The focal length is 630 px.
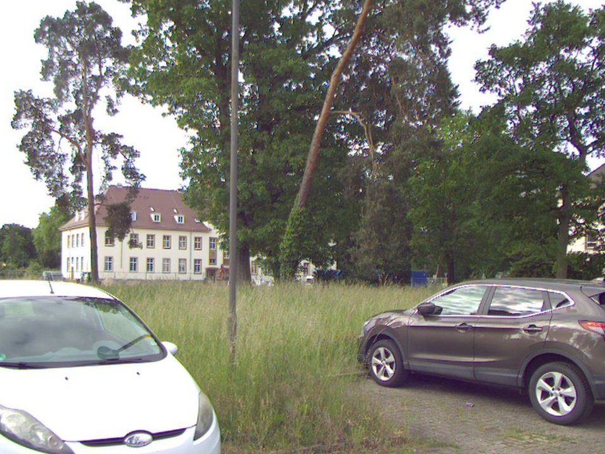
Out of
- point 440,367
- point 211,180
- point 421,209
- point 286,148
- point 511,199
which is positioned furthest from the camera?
point 421,209

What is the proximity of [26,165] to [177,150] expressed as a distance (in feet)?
50.5

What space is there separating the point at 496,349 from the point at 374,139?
1195 inches

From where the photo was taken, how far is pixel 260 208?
35691mm

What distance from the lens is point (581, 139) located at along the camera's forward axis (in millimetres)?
42532

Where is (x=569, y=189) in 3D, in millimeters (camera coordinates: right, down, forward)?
(15857, -2088, 40386)

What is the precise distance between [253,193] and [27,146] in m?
20.7

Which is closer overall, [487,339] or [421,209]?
[487,339]

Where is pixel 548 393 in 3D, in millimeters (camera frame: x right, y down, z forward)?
(2783, 1836, 7520)

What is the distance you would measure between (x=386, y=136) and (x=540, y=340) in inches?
1026

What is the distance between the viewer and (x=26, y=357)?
19.5 feet

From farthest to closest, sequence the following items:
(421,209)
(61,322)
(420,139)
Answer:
(421,209) > (420,139) > (61,322)

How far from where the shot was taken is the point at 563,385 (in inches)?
290

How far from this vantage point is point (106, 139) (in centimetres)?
4660

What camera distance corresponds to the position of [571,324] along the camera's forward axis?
7420mm

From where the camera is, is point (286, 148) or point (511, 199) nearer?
point (286, 148)

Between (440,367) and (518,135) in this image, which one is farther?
(518,135)

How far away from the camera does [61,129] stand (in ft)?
157

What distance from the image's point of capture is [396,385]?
917 cm

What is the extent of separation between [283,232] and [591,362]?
25.9 metres

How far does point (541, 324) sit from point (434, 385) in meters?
2.32

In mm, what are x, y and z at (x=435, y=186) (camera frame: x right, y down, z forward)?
(12342, -3633, 62012)

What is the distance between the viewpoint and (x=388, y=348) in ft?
30.8
